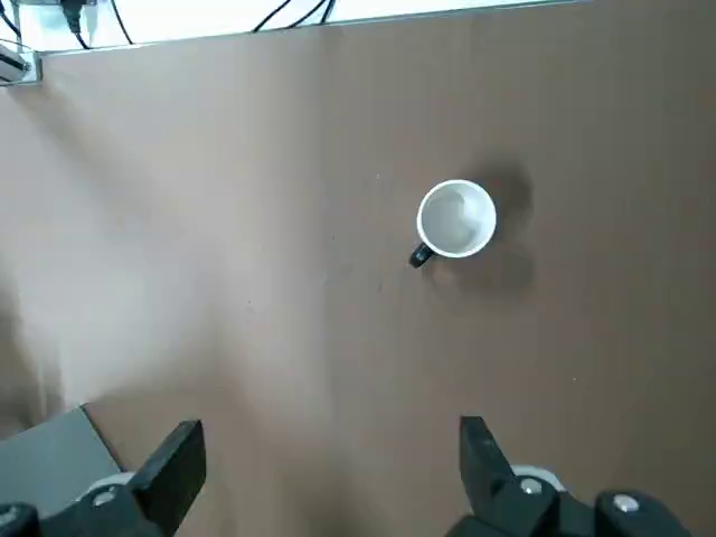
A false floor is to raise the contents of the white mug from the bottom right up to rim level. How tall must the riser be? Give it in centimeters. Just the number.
8

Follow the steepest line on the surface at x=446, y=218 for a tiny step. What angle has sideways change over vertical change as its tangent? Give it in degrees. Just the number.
82

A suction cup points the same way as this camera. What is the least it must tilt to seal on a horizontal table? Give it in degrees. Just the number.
5

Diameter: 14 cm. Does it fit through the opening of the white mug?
nope

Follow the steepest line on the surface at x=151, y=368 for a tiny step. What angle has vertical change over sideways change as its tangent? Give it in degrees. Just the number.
0

